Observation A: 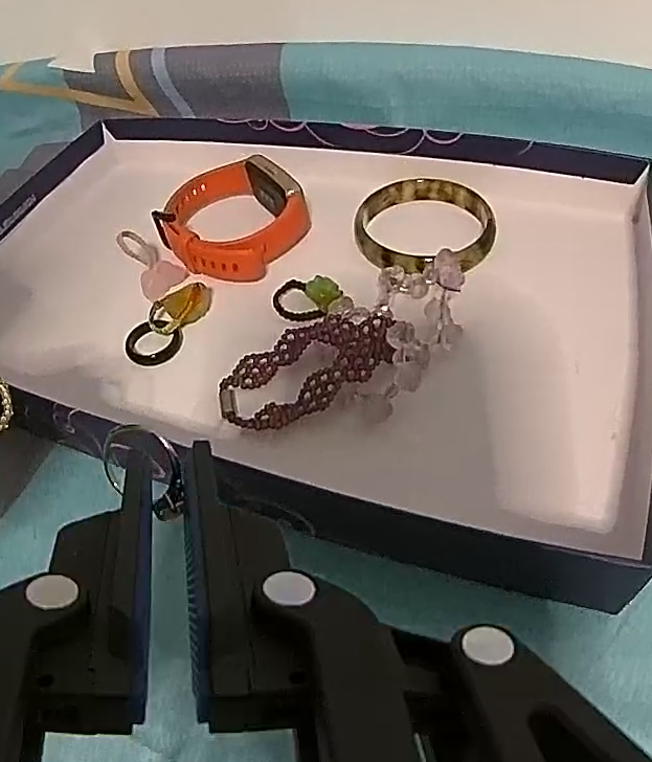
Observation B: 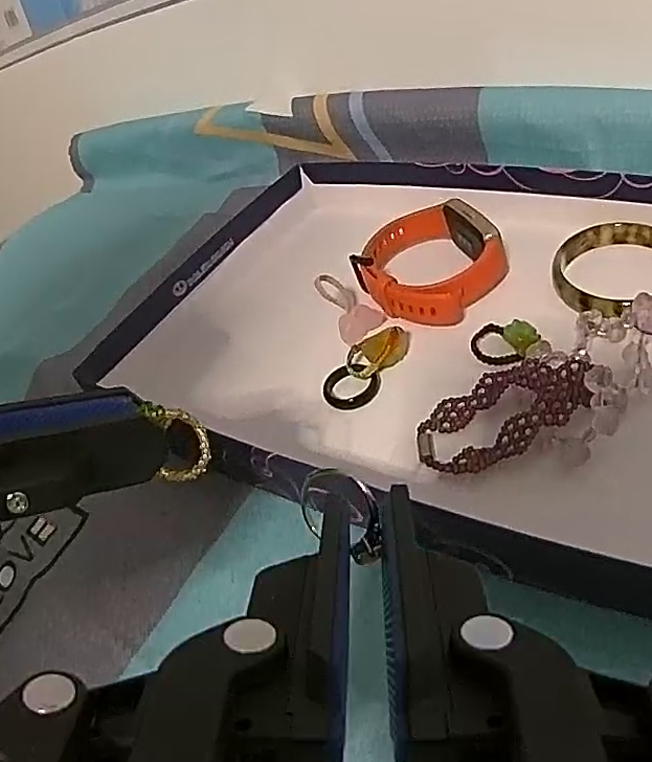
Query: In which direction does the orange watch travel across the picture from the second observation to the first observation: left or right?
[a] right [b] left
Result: b
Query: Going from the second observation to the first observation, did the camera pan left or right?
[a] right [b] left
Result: a
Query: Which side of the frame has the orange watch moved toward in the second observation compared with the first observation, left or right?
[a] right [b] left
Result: a
